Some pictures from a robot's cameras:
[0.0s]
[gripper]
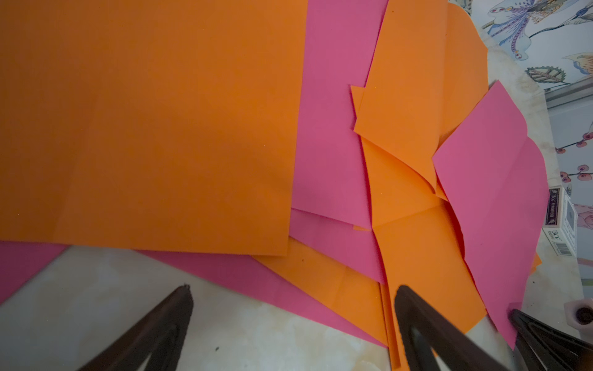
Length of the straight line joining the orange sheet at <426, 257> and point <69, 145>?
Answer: 0.243 meters
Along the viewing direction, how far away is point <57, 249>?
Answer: 0.084 meters
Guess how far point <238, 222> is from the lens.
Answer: 0.115 meters
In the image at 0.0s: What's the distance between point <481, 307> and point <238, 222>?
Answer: 0.256 meters
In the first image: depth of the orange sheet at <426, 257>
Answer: 0.180 meters
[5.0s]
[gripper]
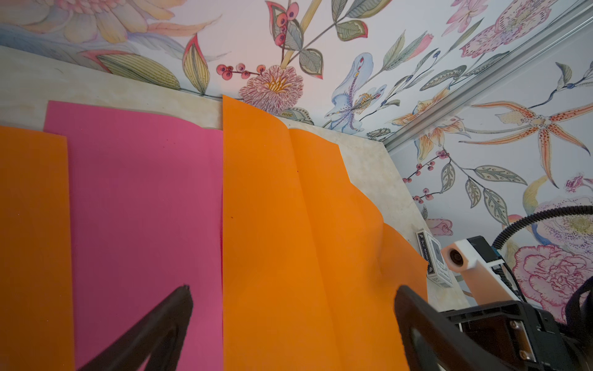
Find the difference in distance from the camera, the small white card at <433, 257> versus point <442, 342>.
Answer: 0.331 meters
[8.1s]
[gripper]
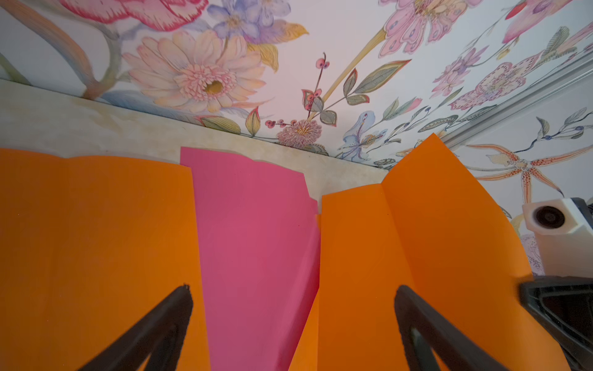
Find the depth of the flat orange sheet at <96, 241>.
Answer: 0.172 meters
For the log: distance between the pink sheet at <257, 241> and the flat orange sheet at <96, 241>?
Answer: 0.152 meters
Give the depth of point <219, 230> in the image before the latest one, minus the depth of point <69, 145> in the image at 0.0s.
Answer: 0.084 meters
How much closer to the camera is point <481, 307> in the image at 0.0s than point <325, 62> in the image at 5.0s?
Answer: 0.060 meters
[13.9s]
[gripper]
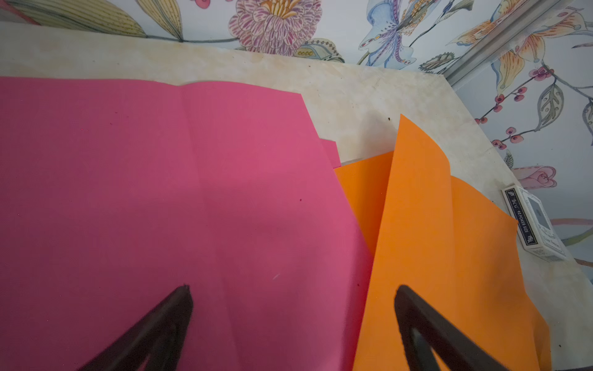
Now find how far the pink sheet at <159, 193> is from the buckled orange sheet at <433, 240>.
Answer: 0.203 meters
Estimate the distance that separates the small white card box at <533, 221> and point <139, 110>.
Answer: 0.460 meters
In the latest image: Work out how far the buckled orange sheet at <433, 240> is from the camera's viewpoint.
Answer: 0.173 meters
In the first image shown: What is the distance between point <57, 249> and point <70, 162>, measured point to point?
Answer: 0.034 meters
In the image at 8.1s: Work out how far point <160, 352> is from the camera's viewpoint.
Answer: 0.079 meters
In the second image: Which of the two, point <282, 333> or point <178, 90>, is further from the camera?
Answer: point <178, 90>
